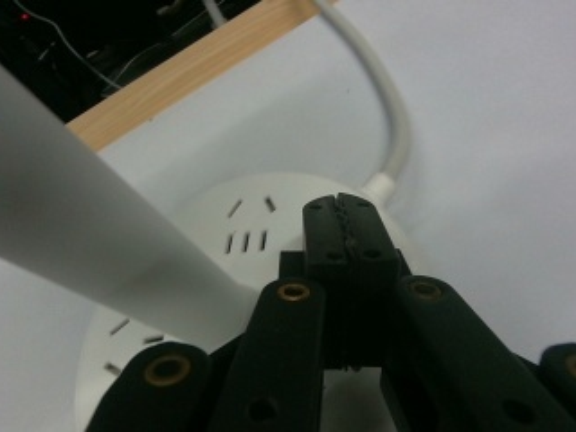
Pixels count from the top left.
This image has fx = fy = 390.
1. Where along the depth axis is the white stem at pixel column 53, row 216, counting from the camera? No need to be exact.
6 centimetres.
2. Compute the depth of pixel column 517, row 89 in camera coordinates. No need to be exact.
16 centimetres.
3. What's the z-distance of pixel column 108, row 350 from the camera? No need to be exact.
13 centimetres.
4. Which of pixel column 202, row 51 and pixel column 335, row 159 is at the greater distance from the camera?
Pixel column 202, row 51.
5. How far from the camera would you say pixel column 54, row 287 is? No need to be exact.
20 centimetres.
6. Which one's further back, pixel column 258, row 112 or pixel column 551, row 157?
Pixel column 258, row 112.
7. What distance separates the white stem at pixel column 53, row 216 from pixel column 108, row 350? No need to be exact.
8 centimetres.
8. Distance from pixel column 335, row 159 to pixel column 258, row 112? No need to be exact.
6 centimetres.
